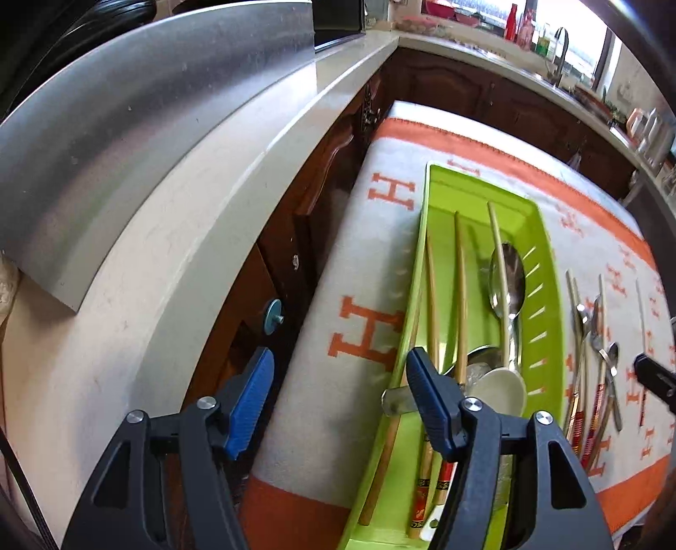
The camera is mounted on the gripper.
Q: Nearer to camera: the metal spoon at pixel (x=512, y=279), or the pale counter at pixel (x=148, y=274)?
A: the pale counter
Q: In this picture, how far from the camera is the white ceramic spoon at pixel (x=501, y=389) (m)?
A: 0.125 meters
Q: Is it the point at (x=140, y=142) or the green tray at pixel (x=545, y=295) that's farther from the camera?
A: the green tray at pixel (x=545, y=295)
Q: Is the point at (x=505, y=341) in front of the point at (x=343, y=195), as seen from the camera? (yes/no)
A: yes
